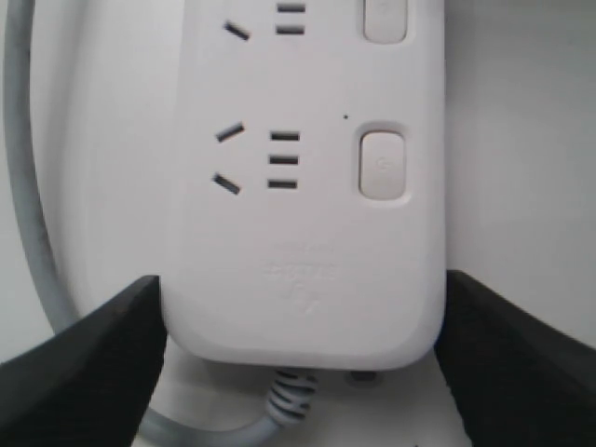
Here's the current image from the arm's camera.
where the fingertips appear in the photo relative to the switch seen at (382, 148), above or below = below
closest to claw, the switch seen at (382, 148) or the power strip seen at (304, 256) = power strip
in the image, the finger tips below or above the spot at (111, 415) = above
